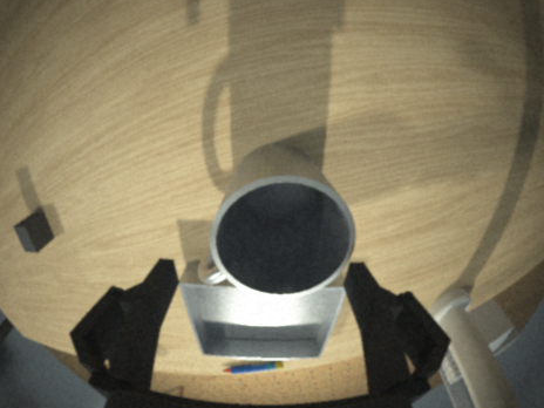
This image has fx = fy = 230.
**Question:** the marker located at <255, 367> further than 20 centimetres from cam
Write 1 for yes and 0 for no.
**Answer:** 1

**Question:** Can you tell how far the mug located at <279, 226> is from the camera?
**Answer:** 19.4 centimetres

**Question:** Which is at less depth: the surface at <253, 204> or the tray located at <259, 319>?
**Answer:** the surface at <253, 204>

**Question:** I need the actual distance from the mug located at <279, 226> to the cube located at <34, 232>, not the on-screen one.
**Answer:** 29.7 centimetres

